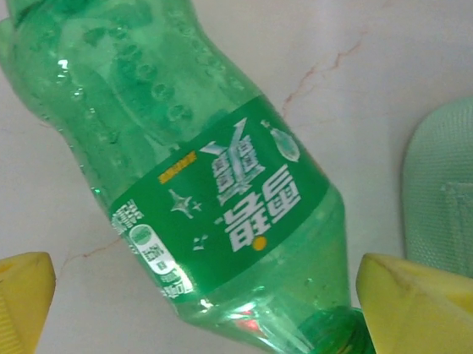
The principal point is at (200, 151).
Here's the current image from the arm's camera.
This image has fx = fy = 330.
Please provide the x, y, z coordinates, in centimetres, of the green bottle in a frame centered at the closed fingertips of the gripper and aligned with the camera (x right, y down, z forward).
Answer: [-0.5, -3.2, -1.5]
